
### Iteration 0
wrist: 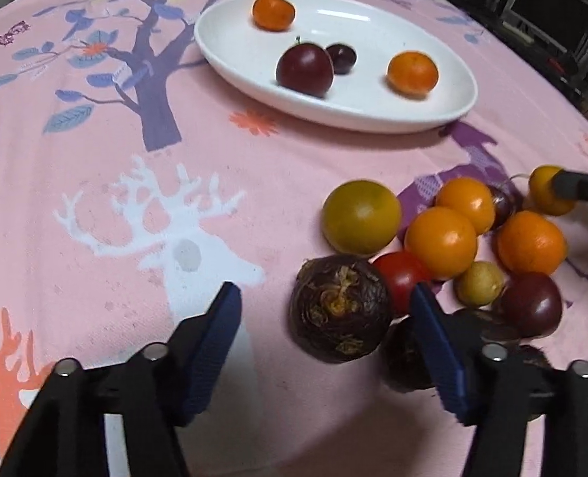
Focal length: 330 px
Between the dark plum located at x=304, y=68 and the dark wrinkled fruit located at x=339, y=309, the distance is 15.6 cm.
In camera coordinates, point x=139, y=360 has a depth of 7.4 cm.

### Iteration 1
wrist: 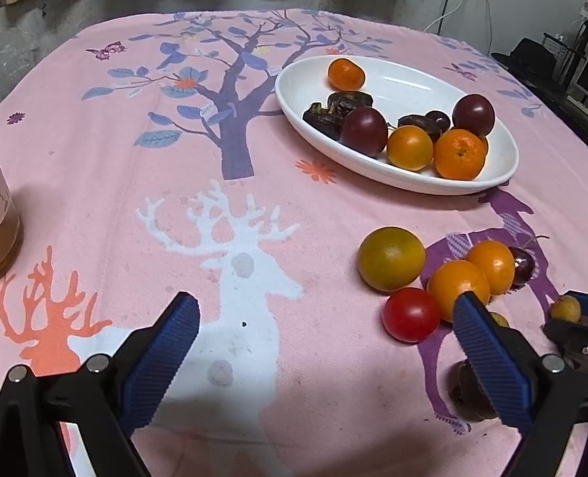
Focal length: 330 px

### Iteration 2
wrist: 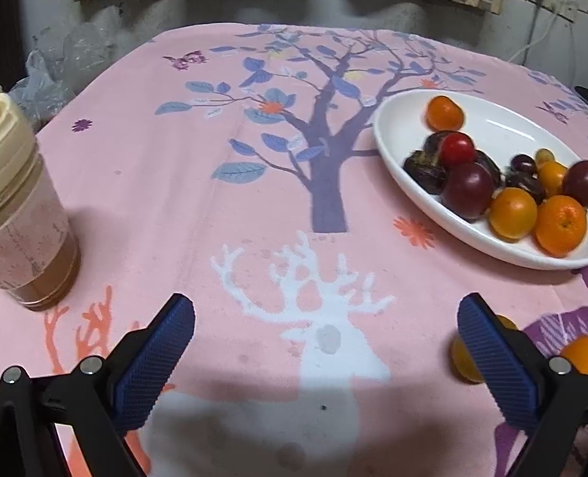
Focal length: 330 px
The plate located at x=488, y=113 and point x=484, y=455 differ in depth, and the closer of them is point x=484, y=455.
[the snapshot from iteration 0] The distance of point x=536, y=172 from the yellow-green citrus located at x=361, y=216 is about 14.0 cm.
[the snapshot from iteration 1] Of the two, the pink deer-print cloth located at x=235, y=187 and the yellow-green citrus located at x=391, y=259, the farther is the pink deer-print cloth.
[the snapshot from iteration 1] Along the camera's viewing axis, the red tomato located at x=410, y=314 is 15.7 cm out.
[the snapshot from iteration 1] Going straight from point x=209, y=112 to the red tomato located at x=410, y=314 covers 25.4 cm.
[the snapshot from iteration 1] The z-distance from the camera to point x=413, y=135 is 23.5 cm.
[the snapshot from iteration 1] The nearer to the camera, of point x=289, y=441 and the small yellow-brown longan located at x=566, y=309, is point x=289, y=441.
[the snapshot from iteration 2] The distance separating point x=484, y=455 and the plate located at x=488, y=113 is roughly 35.7 cm.
